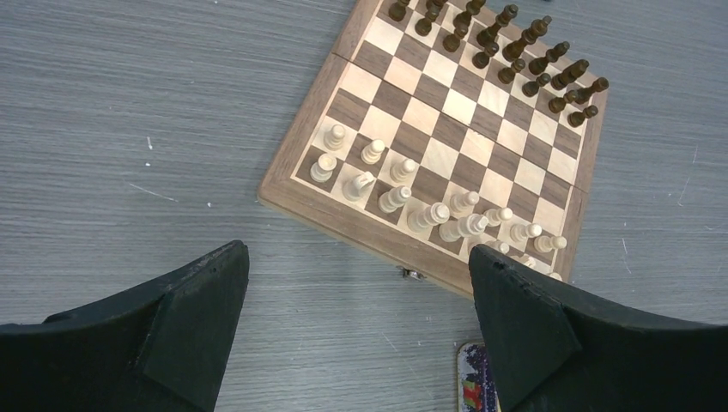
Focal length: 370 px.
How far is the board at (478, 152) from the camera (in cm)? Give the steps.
True size ≈ 28.9 cm
Endpoints: (316, 78), (586, 201)
Apparent size = √((586 - 316)² + (201 - 78)²) = 297 px
Distance = focal length × true size / apparent size = 370 × 28.9 / 297 = 36.0 cm
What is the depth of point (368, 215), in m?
0.305
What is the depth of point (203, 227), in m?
0.290
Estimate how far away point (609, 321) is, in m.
0.069
